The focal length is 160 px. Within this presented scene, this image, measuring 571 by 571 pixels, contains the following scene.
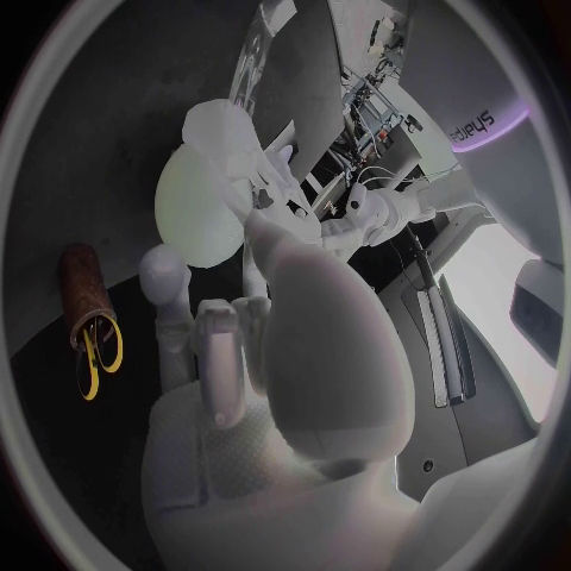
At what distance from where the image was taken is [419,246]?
21.70 inches

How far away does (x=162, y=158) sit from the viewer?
0.178 meters

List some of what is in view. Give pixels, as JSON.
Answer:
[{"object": "balloon", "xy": [196, 202]}, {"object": "brown holder", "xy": [85, 280]}]

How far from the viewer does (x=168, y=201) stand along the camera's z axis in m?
0.173

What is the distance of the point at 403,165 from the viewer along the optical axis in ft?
3.376
